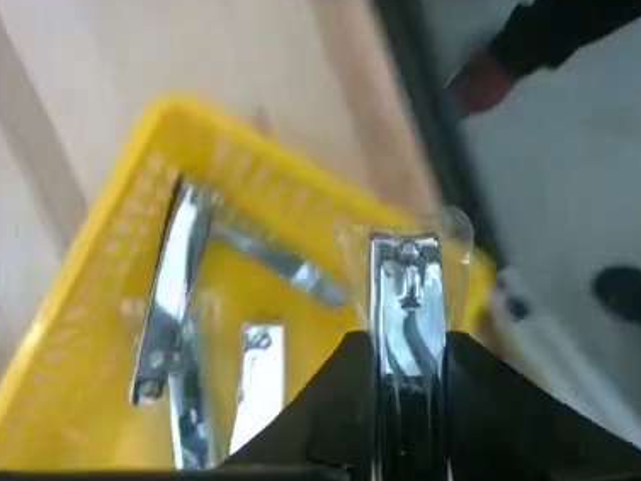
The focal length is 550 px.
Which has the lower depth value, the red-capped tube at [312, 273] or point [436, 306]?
not in view
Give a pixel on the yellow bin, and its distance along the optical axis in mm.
[72, 293], 156 mm
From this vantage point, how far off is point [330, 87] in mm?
219
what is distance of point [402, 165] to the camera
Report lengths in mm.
225
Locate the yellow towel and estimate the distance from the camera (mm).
not in the image
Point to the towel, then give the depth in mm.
not in view
